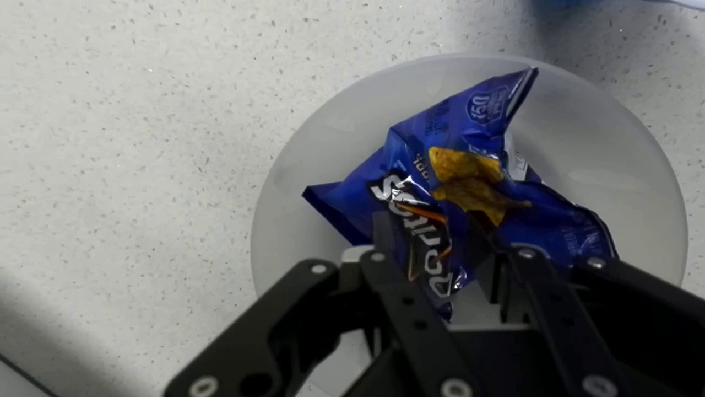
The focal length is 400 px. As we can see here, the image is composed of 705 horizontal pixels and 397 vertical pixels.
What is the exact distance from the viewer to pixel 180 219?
0.963 feet

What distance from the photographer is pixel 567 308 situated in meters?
0.09

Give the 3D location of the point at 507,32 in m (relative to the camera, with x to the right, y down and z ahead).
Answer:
(0.088, -0.094, 0.234)

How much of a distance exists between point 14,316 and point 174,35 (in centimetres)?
27.9

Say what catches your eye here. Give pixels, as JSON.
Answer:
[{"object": "packet", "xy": [462, 182]}, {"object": "bowl", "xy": [633, 160]}]

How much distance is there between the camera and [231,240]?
296 mm

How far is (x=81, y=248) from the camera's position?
309mm

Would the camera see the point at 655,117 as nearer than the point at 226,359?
No

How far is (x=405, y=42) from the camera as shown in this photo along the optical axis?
0.790 feet

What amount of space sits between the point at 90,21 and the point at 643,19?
0.33 metres

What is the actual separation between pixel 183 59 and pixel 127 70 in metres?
0.04

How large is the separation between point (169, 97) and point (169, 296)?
155 millimetres

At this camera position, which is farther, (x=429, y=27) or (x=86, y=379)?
(x=86, y=379)

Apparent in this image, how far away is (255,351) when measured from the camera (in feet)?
0.28

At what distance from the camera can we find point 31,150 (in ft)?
0.94

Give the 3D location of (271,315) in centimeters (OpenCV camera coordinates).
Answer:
(-2.1, 2.9, 9.8)

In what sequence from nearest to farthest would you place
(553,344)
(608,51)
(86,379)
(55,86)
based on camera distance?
(553,344), (608,51), (55,86), (86,379)

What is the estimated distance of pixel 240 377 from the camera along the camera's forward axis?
0.260 feet
